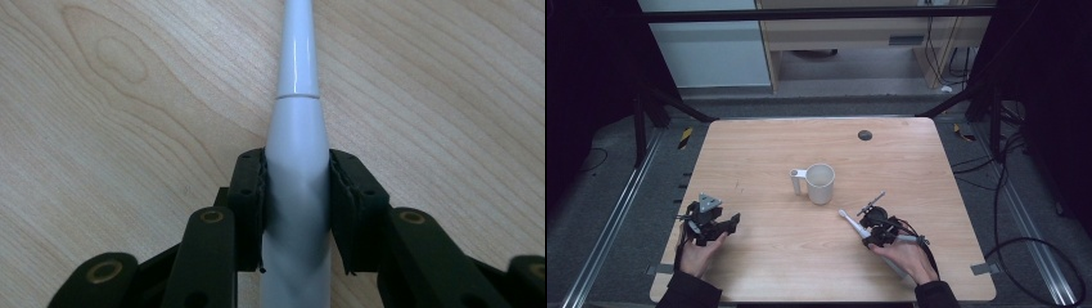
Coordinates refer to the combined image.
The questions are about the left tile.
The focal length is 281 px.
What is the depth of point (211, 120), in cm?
11.3
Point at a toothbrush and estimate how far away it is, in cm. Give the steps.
Location: (296, 142)
Edge pixels: (265, 154), (328, 154)
Apparent size = 328 − 265 = 63 px
Actual size ≈ 2.0 cm
Distance = focal length × actual size ÷ apparent size = 281 × 2.0 ÷ 63 = 8.9 cm
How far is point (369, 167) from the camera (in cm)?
11.1
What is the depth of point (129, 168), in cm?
11.3
